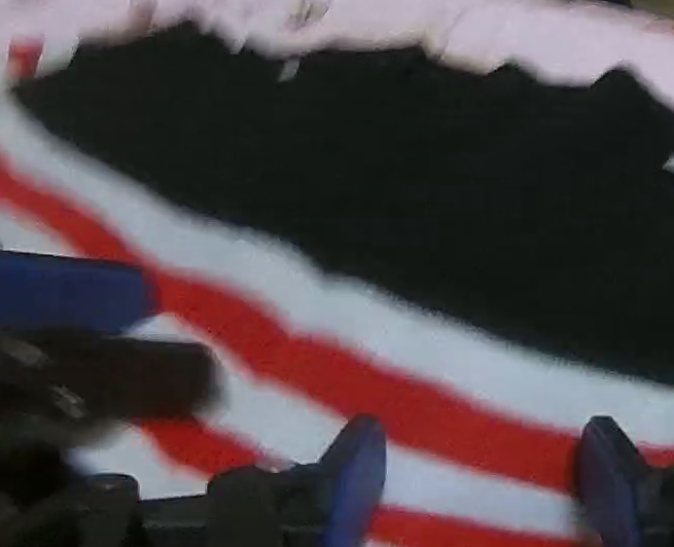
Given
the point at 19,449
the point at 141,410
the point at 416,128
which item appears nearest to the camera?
the point at 19,449

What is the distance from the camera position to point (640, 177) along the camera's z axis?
0.800ft

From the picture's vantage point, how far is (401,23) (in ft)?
1.143

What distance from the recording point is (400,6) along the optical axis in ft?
1.176

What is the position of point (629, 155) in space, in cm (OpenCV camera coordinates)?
(10.1, -4.2, 25.2)

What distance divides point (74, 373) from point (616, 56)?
0.848 ft

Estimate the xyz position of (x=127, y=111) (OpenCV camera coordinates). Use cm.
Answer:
(-8.7, -6.4, 29.9)

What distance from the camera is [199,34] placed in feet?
1.134

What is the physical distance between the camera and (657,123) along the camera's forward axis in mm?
261

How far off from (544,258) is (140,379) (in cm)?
11.9

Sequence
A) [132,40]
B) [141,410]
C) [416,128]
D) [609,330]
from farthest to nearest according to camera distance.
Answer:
[132,40]
[416,128]
[609,330]
[141,410]

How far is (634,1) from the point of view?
107.5 centimetres

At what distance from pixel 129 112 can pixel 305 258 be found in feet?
0.415

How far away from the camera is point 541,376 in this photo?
179 millimetres

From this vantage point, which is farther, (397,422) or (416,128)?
(416,128)

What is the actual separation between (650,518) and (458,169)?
0.182 metres

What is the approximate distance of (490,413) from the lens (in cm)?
17.2

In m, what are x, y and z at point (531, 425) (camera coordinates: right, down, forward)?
(0.044, 0.035, 0.169)

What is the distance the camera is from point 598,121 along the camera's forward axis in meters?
0.266

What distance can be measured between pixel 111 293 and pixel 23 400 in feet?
0.217

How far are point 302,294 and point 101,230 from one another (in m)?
0.080

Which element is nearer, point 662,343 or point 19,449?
point 19,449

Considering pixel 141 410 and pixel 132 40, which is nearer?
pixel 141 410
